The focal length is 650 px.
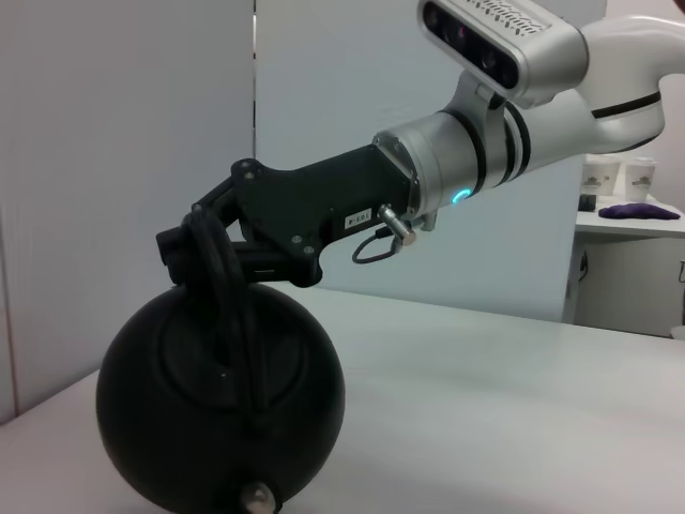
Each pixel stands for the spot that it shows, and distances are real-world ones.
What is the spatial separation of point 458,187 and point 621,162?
2.06 metres

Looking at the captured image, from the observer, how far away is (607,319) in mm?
1872

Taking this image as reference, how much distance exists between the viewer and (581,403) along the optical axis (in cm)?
56.7

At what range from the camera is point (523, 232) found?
2.531 feet

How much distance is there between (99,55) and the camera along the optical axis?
1.817 feet

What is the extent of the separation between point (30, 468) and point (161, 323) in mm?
208

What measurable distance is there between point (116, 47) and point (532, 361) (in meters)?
0.49

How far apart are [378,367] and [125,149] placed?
0.31 meters

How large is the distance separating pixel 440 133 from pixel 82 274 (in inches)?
13.85

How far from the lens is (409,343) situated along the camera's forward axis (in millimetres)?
686

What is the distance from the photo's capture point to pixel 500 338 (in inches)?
27.81

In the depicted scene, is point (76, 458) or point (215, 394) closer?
point (215, 394)

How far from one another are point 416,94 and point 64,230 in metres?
0.43

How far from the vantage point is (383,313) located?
779 mm

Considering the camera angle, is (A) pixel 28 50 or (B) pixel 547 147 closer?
(B) pixel 547 147

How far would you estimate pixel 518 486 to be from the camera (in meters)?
0.44

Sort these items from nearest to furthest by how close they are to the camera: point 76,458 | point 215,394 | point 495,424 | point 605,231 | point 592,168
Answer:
point 215,394 < point 76,458 < point 495,424 < point 605,231 < point 592,168

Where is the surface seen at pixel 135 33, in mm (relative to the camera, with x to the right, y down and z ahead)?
(-180, -204, 595)

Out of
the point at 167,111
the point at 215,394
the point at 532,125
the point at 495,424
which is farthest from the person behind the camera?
the point at 167,111

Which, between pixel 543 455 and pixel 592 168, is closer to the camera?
pixel 543 455

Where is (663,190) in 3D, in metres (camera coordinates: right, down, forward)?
(1.090, -0.231, 2.189)

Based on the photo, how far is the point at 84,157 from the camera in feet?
1.81

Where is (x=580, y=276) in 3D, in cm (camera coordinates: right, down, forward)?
(69.9, 5.0, 186.9)
